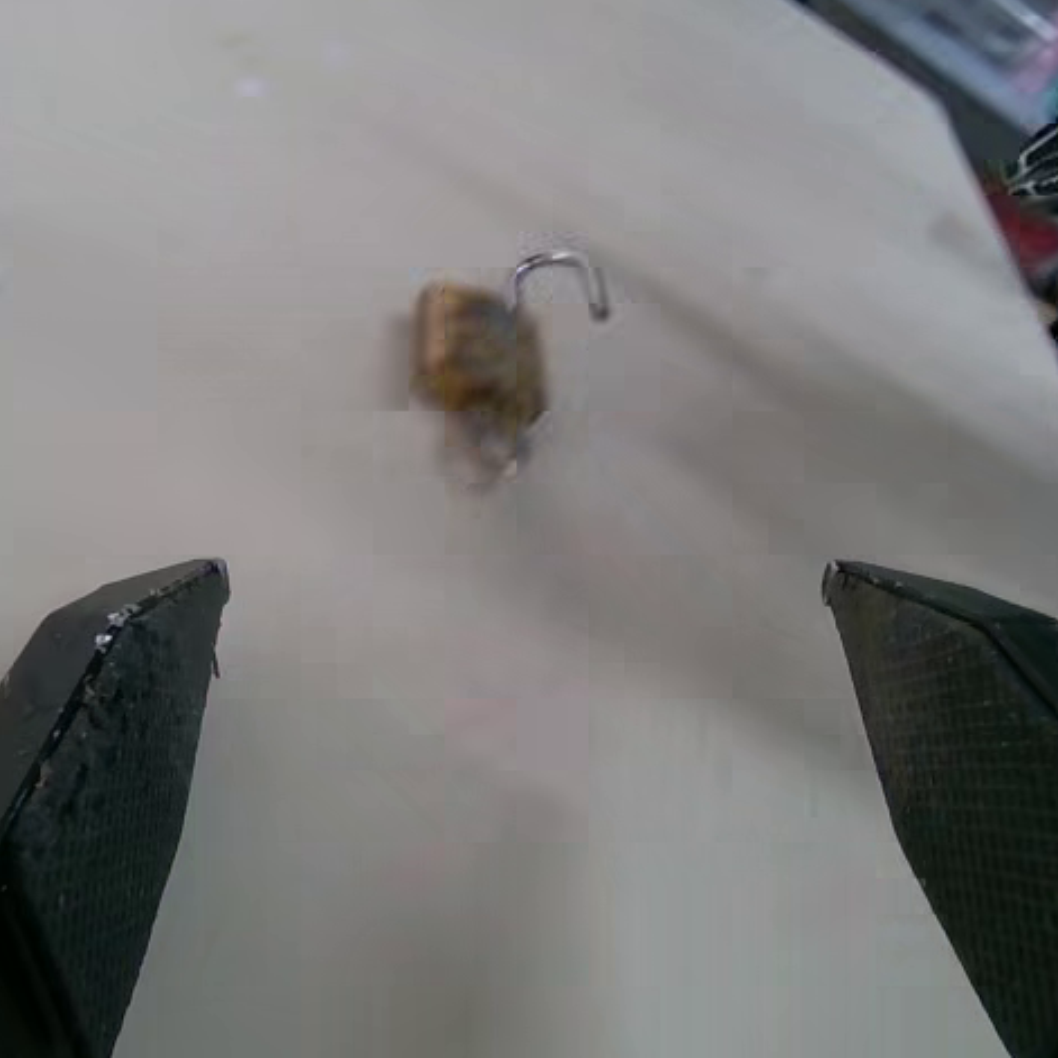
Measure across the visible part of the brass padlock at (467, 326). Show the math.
True size: about 2.9 cm
Endpoints: (419, 298), (545, 372)
Apparent size = sqrt((545 - 419)^2 + (372 - 298)^2) = 146 px
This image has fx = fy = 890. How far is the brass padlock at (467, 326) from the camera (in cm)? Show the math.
Distance from the camera = focal length * true size / apparent size = 890 * 2.9 / 146 = 17.7 cm
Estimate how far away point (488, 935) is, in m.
0.102
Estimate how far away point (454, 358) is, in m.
0.162
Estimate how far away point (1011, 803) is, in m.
0.069
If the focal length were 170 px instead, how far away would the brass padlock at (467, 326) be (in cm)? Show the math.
Distance from the camera = focal length * true size / apparent size = 170 * 2.9 / 146 = 3.4 cm
